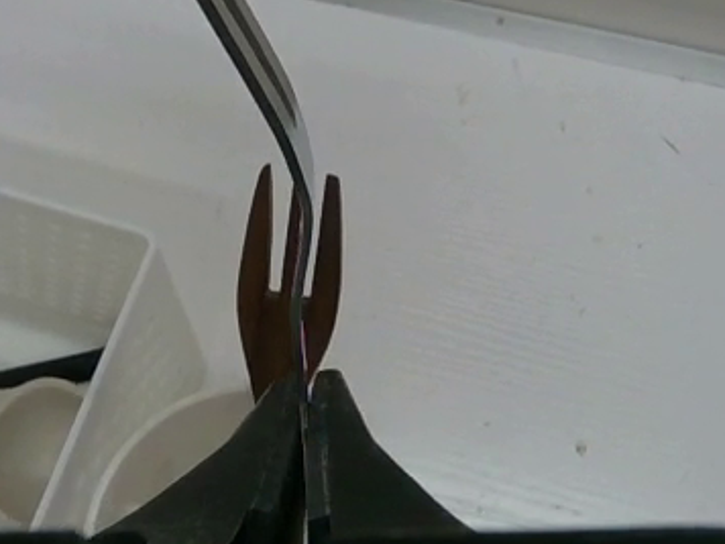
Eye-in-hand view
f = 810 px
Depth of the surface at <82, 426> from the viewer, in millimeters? 175mm from the camera.
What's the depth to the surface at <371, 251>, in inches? I'd estimate 12.1in.
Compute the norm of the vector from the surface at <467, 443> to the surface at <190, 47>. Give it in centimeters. Roughly 19.9cm in a straight line.
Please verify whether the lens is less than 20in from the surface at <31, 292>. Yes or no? yes
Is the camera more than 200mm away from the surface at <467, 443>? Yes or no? yes
